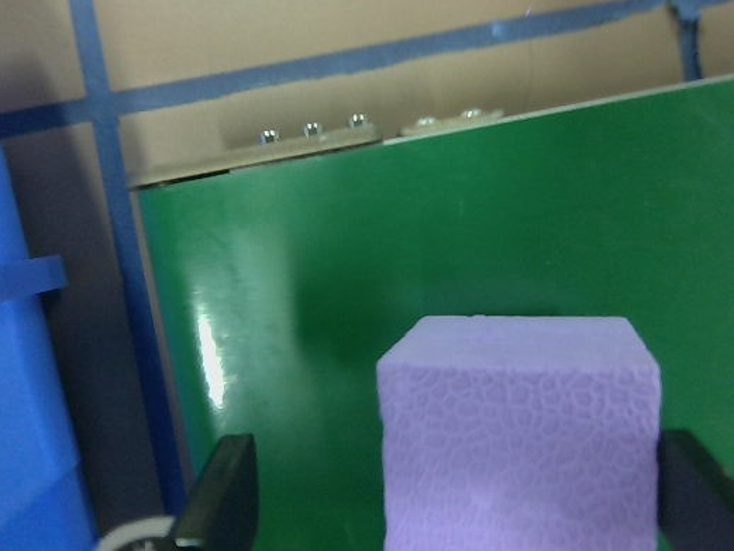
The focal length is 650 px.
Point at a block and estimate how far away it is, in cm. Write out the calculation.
Pixel: (517, 431)
Endpoints: (383, 433), (658, 433)
Apparent span = 658 - 383 = 275 px
Actual span ≈ 6.1 cm
Distance = focal length · actual span / apparent span = 650 · 6.1 / 275 = 14.4 cm
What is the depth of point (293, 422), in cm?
20.2
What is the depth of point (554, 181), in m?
0.201
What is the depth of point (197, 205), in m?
0.199
